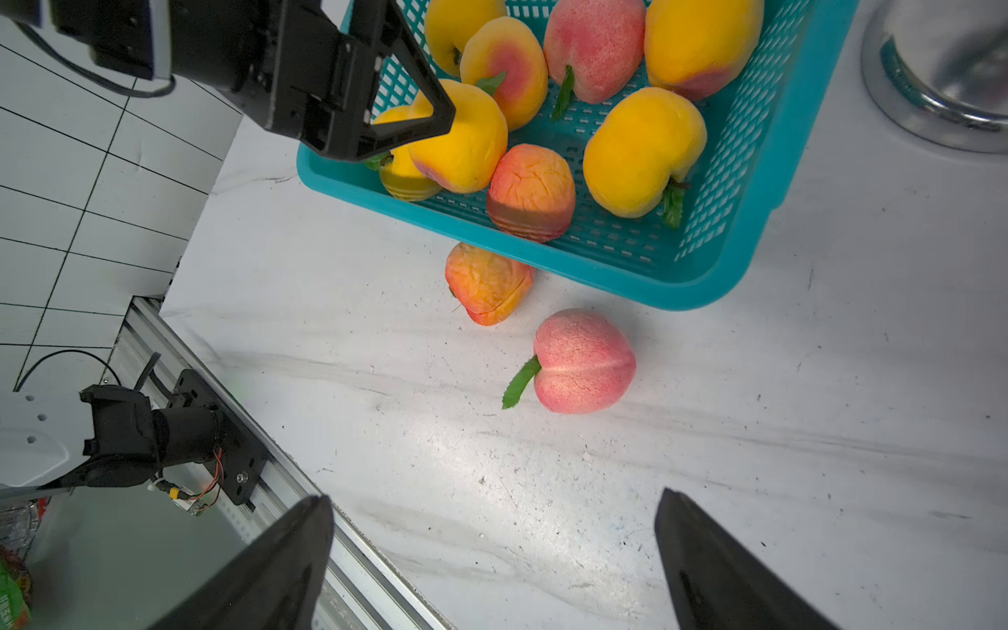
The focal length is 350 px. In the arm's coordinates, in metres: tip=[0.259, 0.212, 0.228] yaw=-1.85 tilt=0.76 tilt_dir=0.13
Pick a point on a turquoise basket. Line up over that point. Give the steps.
Turquoise basket: pixel (681, 290)
Going straight down, the gripper lands at: (585, 439)
Gap right in the image: about 0.065 m
Gap up in the image: about 0.082 m
Image right, in the arm's axes = (cos(yaw), sin(yaw)) = (cos(-1.85), sin(-1.85)) = (-0.276, -0.961)
Image up, in the arm's axes = (-sin(yaw), cos(yaw)) = (0.961, -0.276)
Move = gap right * image right + gap up * image up = 0.065 * (-0.276, -0.961) + 0.082 * (0.961, -0.276) = (0.061, -0.085) m
Goal = tip + move = (0.259, 0.212) + (0.061, -0.085) = (0.320, 0.127) m
Distance to move = sqrt(0.061^2 + (-0.085)^2) = 0.105 m
Lined up before the move (within 0.02 m)? 0.105 >= 0.02, so no
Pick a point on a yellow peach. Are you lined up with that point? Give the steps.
Yellow peach: pixel (464, 136)
Going straight down, the gripper lands at: (585, 439)
Gap right in the image: about -0.065 m
Gap up in the image: about 0.204 m
Image right, in the arm's axes = (cos(yaw), sin(yaw)) = (cos(-1.85), sin(-1.85)) = (-0.276, -0.961)
Image up, in the arm's axes = (-sin(yaw), cos(yaw)) = (0.961, -0.276)
Move = gap right * image right + gap up * image up = -0.065 * (-0.276, -0.961) + 0.204 * (0.961, -0.276) = (0.214, 0.006) m
Goal = tip + move = (0.259, 0.212) + (0.214, 0.006) = (0.473, 0.218) m
Distance to move = sqrt(0.214^2 + 0.006^2) = 0.214 m
Lined up (within 0.02 m)? 0.214 >= 0.02, so no
